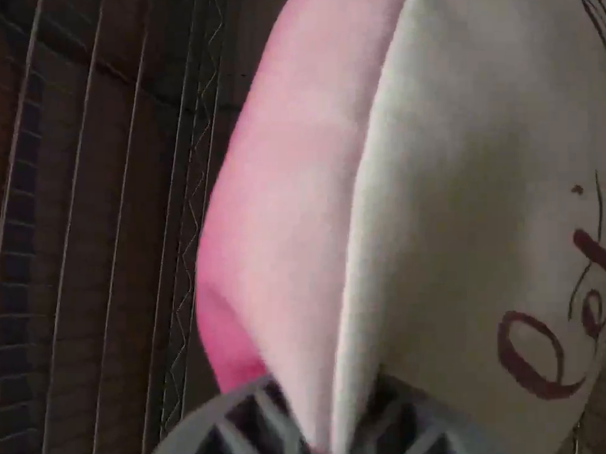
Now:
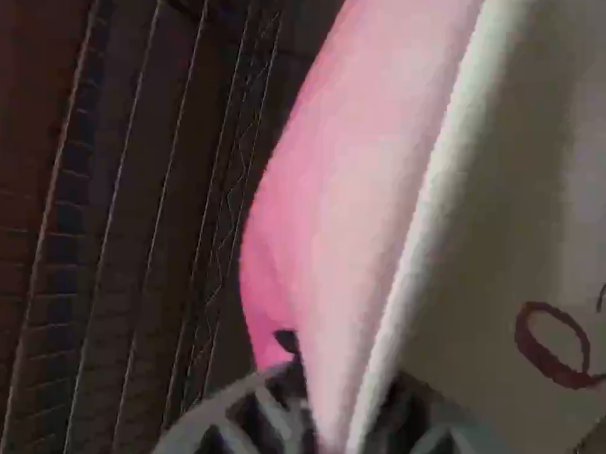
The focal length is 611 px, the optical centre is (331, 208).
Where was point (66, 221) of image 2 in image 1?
[13, 302]
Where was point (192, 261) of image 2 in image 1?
[150, 324]
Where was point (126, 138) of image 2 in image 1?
[68, 212]
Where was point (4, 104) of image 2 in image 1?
out of view
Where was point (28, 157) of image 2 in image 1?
out of view
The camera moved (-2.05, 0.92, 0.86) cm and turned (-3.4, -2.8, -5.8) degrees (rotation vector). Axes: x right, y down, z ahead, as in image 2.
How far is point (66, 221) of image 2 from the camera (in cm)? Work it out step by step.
Match in image 1: (13, 302)
Lens distortion: too large to triangulate
Estimated depth ≈ 38.9 cm
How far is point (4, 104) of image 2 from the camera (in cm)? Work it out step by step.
Match in image 1: out of view, so can't triangulate
Estimated depth ≈ 31.7 cm
